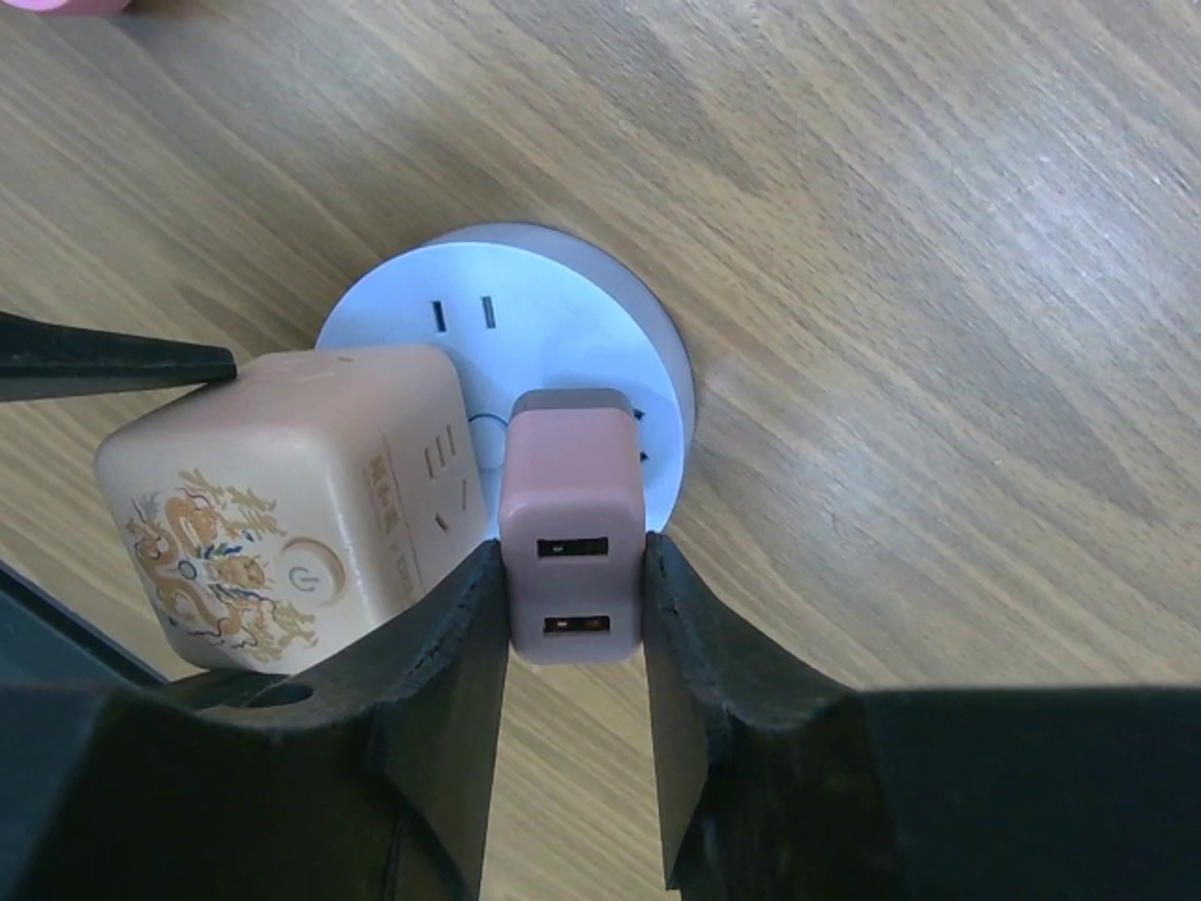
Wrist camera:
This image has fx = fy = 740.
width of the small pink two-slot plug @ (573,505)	1.0 inches.
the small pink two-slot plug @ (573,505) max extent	2.1 inches.
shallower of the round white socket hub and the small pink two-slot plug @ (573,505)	The small pink two-slot plug.
